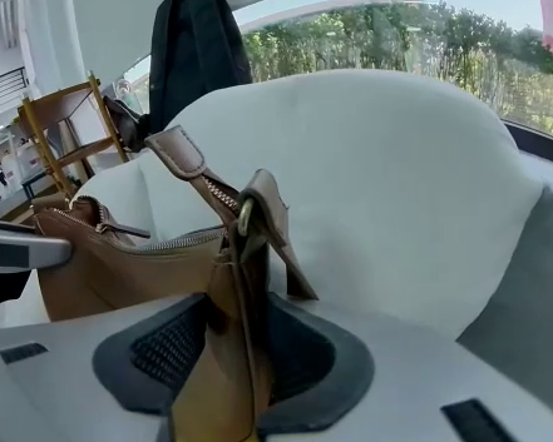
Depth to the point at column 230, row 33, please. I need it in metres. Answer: Close to 0.318 m.
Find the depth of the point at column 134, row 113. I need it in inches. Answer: Its depth is about 18.7 in.
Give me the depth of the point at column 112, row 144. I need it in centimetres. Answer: It's roughly 47.8 cm from the lens.
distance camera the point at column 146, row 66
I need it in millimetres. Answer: I'd say 556 mm.
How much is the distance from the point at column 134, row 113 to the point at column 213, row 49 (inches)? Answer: Close to 15.2 in.
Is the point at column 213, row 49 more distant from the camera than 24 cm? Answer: yes
